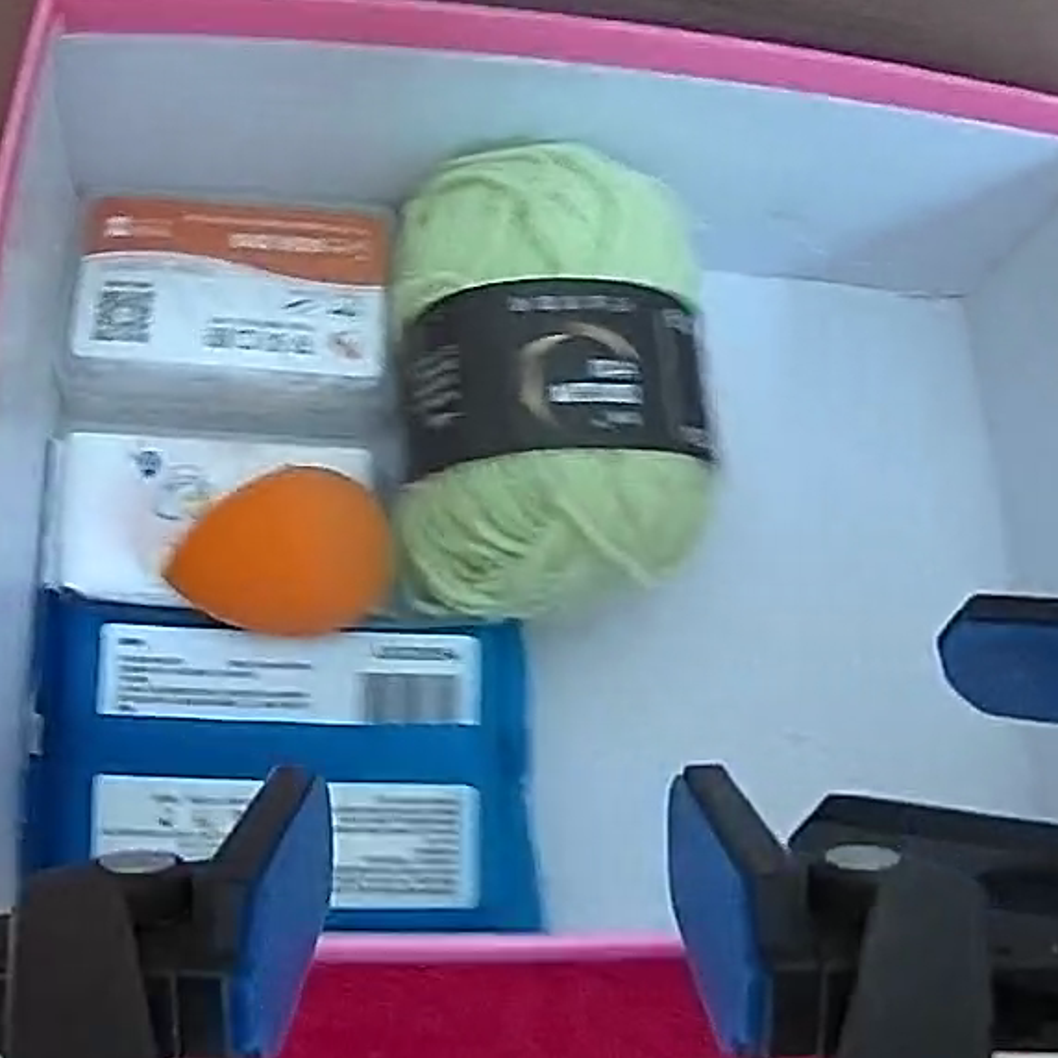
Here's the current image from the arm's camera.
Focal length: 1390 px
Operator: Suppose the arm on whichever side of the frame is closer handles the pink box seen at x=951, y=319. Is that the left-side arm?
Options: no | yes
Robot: no
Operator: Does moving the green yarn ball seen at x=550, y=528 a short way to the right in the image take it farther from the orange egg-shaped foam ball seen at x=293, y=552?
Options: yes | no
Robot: yes
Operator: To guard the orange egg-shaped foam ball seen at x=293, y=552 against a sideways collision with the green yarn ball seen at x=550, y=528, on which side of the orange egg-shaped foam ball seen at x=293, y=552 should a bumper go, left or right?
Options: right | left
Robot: right
